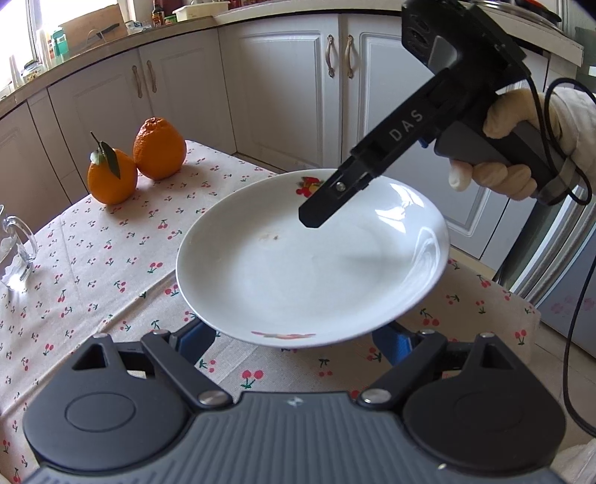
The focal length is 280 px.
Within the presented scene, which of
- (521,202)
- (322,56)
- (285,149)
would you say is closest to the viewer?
(521,202)

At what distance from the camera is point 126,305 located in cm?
20.5

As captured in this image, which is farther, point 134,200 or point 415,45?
point 134,200

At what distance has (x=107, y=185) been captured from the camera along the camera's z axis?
0.294m

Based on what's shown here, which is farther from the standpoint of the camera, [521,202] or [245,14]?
[245,14]

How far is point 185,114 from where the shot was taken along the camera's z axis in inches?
39.63

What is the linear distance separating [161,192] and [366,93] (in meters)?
0.662

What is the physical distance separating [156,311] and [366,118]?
2.604 ft

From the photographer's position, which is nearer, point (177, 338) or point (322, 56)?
point (177, 338)

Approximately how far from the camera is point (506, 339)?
0.167 m

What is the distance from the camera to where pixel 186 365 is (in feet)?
0.238

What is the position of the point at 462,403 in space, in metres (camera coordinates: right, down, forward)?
(0.040, 0.038, 0.051)

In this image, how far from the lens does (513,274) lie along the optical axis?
0.678 m

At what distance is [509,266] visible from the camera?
0.695 metres

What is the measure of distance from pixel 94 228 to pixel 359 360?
0.345m

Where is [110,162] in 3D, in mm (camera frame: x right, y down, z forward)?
(-241, -111, 284)

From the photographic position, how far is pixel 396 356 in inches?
4.05

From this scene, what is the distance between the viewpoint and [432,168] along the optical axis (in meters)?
0.717

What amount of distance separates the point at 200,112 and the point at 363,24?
30.82 inches

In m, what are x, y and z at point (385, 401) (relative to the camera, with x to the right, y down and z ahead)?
(0.021, 0.036, 0.056)

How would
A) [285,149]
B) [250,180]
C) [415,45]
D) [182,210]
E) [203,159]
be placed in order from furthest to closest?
[285,149] > [203,159] > [250,180] > [182,210] > [415,45]

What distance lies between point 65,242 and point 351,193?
0.363 metres

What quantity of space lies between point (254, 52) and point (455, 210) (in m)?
0.902
